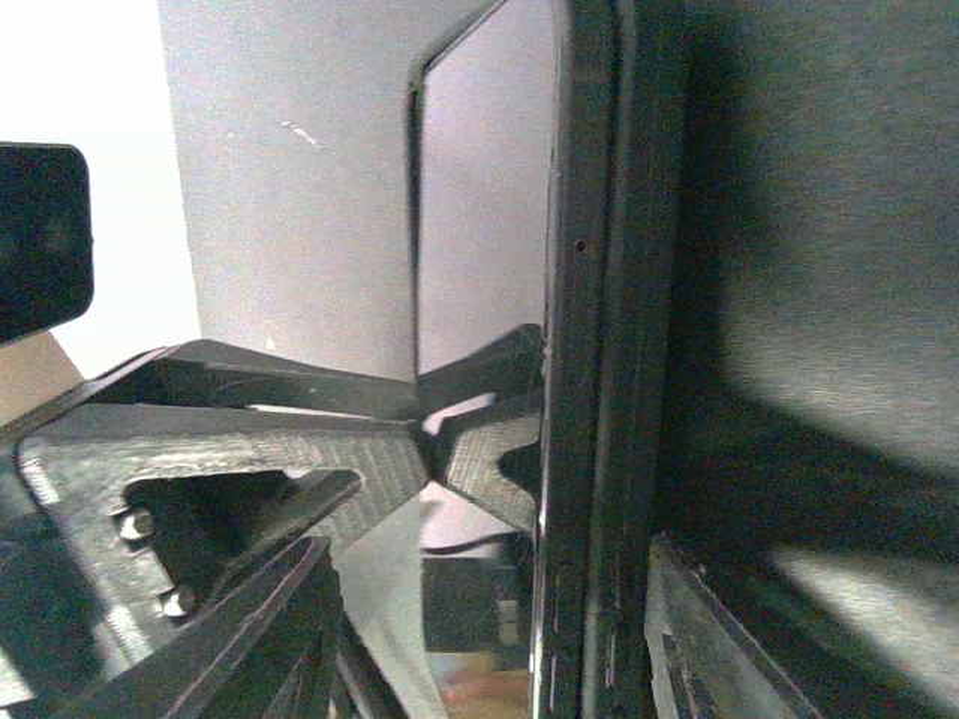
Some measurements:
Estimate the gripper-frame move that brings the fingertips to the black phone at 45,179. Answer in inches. In the gripper frame, the offset from the fingertips to the black phone at 45,179 is 4.0 inches left, 2.0 inches up and 2.6 inches forward.
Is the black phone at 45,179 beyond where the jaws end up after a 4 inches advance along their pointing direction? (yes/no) no
